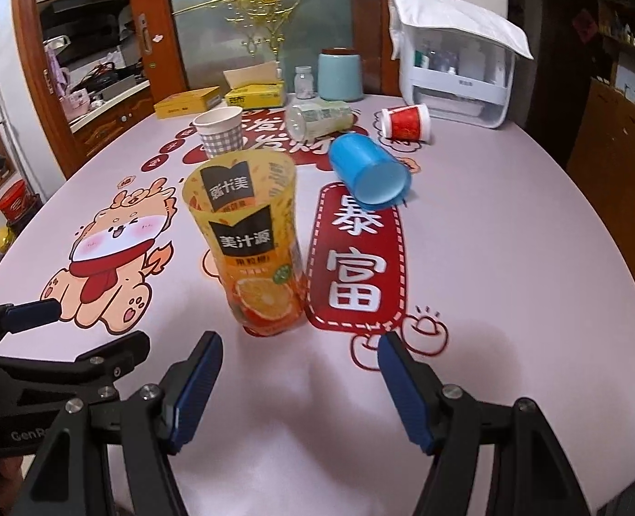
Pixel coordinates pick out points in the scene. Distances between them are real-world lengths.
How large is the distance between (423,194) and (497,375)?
23.7 cm

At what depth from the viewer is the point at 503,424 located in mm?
64

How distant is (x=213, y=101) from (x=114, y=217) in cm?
48.4

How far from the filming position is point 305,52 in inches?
24.83

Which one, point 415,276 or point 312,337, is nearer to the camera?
point 312,337

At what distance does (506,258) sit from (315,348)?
0.231 metres

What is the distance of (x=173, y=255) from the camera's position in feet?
0.908

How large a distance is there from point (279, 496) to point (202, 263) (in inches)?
8.78

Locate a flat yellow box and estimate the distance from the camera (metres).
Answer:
(189, 102), 0.611 metres

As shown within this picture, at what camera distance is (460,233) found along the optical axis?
0.955 feet

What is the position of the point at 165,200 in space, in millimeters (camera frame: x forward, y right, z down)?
(351, -215, -83)

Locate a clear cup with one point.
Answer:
(322, 118)

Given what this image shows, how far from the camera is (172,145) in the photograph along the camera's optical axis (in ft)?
1.603

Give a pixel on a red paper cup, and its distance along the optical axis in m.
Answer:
[404,123], 0.410 m

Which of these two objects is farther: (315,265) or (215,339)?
(315,265)

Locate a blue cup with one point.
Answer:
[368,171]

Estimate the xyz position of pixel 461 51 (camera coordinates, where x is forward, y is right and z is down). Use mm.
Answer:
(433, 328, -457)

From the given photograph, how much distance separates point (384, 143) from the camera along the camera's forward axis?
0.440 meters

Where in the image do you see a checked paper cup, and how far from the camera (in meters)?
[219,132], 0.334 meters

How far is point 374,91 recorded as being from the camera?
2.241ft

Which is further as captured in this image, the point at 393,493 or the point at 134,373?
the point at 134,373

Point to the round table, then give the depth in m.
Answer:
(505, 244), 0.278 m

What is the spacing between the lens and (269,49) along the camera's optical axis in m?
0.626
